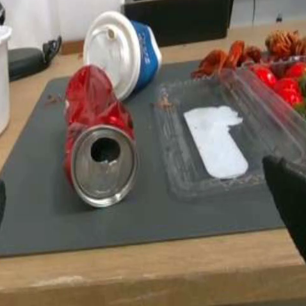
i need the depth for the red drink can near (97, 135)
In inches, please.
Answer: The red drink can near (97, 135) sits about 9.1in away.
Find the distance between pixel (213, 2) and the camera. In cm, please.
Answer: About 69.0cm.
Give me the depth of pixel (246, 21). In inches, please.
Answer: 110.4in.
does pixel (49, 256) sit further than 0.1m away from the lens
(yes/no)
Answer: Yes
